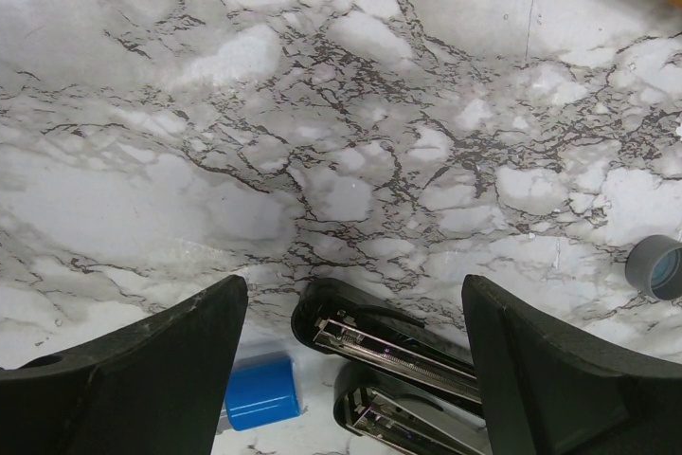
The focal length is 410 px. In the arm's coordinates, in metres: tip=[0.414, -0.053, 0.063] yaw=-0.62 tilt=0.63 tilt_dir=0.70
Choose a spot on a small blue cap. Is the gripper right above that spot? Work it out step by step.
Small blue cap: at (261, 403)
Where the gripper would land: (341, 246)
Error right in the picture ≈ -0.040 m
Error up in the picture ≈ -0.066 m
Picture right, in the arm's axes = (cos(yaw), sin(yaw)) = (cos(-0.62), sin(-0.62)) = (0.814, -0.581)
Picture up, in the arm's axes = (-sin(yaw), cos(yaw)) = (0.581, 0.814)
Move = error right * picture right + error up * picture up = -0.040 * (0.814, -0.581) + (-0.066) * (0.581, 0.814) = (-0.071, -0.030) m
Goal = tip + move = (0.414, -0.053) + (-0.071, -0.030) = (0.343, -0.083) m
Distance to move = sqrt((-0.071)^2 + (-0.030)^2) = 0.077 m
Lined up (within 0.02 m)? 0.077 >= 0.02, so no
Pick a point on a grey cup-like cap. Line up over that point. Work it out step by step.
Grey cup-like cap: at (663, 263)
Where the gripper would land: (341, 246)
Error right in the picture ≈ 0.178 m
Error up in the picture ≈ -0.018 m
Picture right, in the arm's axes = (cos(yaw), sin(yaw)) = (cos(-0.62), sin(-0.62)) = (0.814, -0.581)
Picture up, in the arm's axes = (-sin(yaw), cos(yaw)) = (0.581, 0.814)
Move = error right * picture right + error up * picture up = 0.178 * (0.814, -0.581) + (-0.018) * (0.581, 0.814) = (0.134, -0.118) m
Goal = tip + move = (0.414, -0.053) + (0.134, -0.118) = (0.548, -0.171) m
Distance to move = sqrt(0.134^2 + (-0.118)^2) = 0.179 m
Lined up before moving (within 0.02 m)? 0.179 >= 0.02, so no
